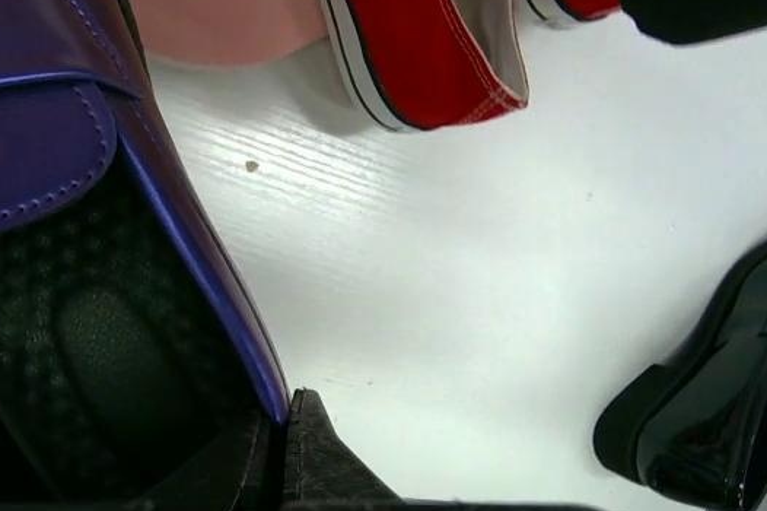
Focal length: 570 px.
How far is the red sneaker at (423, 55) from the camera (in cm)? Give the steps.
Physical size ≈ 8.2 cm
Opposite edges: (337, 55), (519, 55)
Size in pixels = 519 - 337 = 182 px
Depth = focal length * physical size / size in pixels = 570 * 8.2 / 182 = 25.7 cm
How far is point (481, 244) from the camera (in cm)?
37.0
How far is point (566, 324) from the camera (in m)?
0.418
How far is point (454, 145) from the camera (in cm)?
34.3
